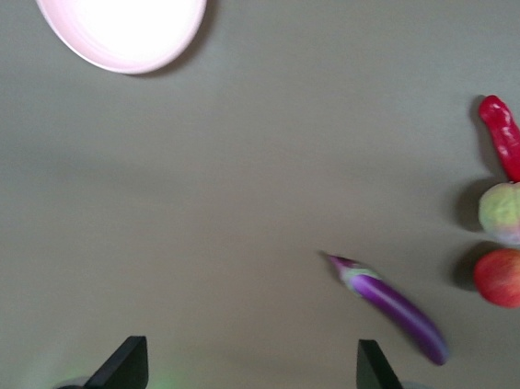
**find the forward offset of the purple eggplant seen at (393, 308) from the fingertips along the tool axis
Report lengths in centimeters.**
33 centimeters

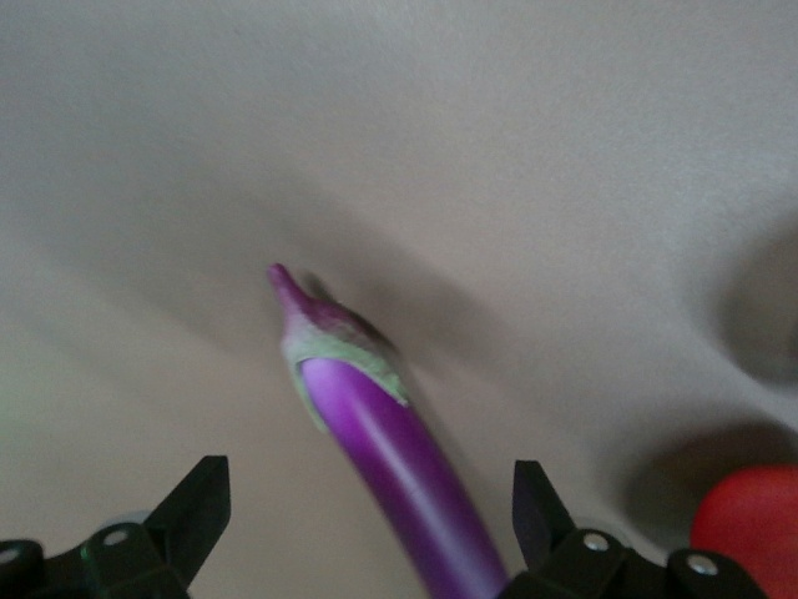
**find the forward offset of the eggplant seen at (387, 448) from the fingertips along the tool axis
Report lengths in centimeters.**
4 centimeters

